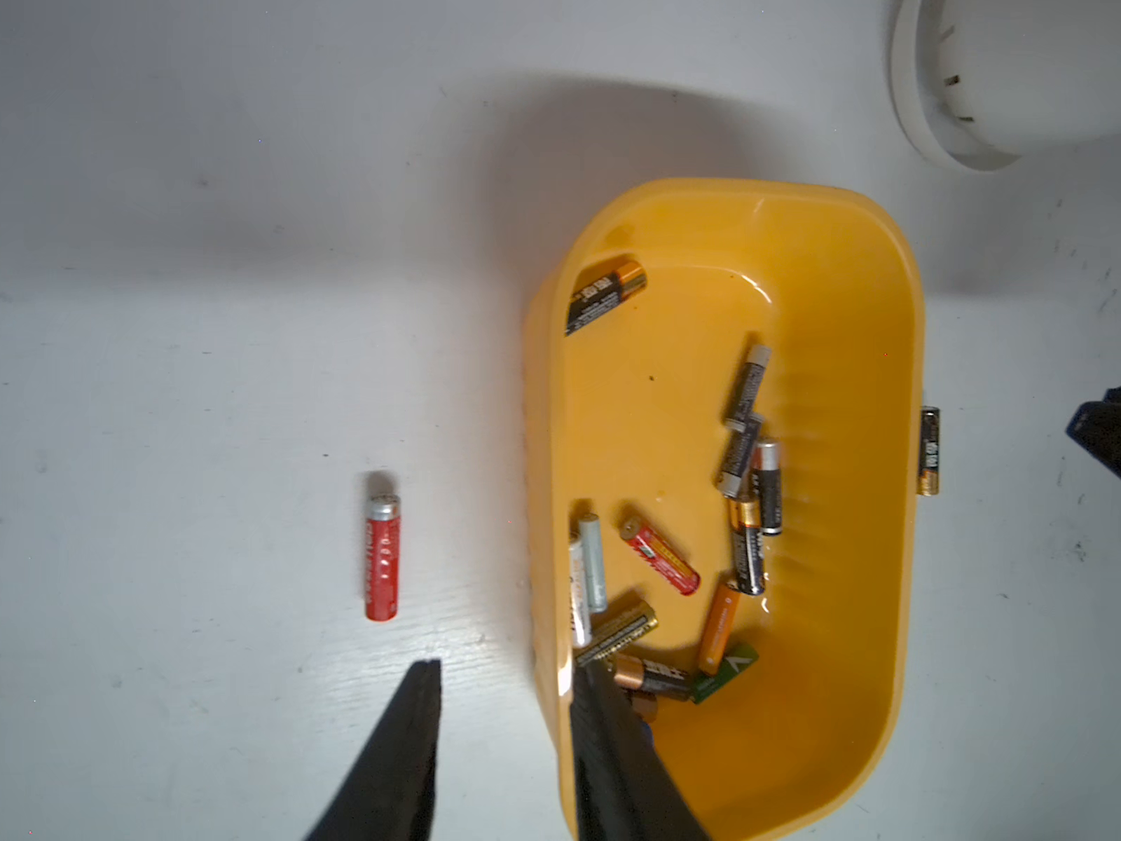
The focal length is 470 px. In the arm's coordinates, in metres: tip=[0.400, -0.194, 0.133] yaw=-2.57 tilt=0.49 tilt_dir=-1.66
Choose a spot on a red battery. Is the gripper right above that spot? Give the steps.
Red battery: at (383, 558)
Spot straight below the gripper: (428, 511)
Error right in the picture ~ -0.020 m
Error up in the picture ~ -0.013 m
Picture right, in the arm's axes = (cos(yaw), sin(yaw)) = (cos(-2.57), sin(-2.57)) = (-0.841, -0.541)
Picture up, in the arm's axes = (-sin(yaw), cos(yaw)) = (0.541, -0.841)
Move = error right * picture right + error up * picture up = -0.020 * (-0.841, -0.541) + (-0.013) * (0.541, -0.841) = (0.010, 0.022) m
Goal = tip + move = (0.400, -0.194) + (0.010, 0.022) = (0.410, -0.172) m
Distance to move = sqrt(0.010**2 + 0.022**2) = 0.024 m
Lined up (within 0.02 m)? 0.024 >= 0.02, so no
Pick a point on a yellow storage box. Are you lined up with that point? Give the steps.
Yellow storage box: at (658, 409)
Spot straight below the gripper: (428, 511)
Error right in the picture ~ 0.112 m
Error up in the picture ~ 0.039 m
Picture right, in the arm's axes = (cos(yaw), sin(yaw)) = (cos(-2.57), sin(-2.57)) = (-0.841, -0.541)
Picture up, in the arm's axes = (-sin(yaw), cos(yaw)) = (0.541, -0.841)
Move = error right * picture right + error up * picture up = 0.112 * (-0.841, -0.541) + 0.039 * (0.541, -0.841) = (-0.073, -0.093) m
Goal = tip + move = (0.400, -0.194) + (-0.073, -0.093) = (0.327, -0.287) m
Distance to move = sqrt((-0.073)**2 + (-0.093)**2) = 0.118 m
Lined up (within 0.02 m)? 0.118 >= 0.02, so no
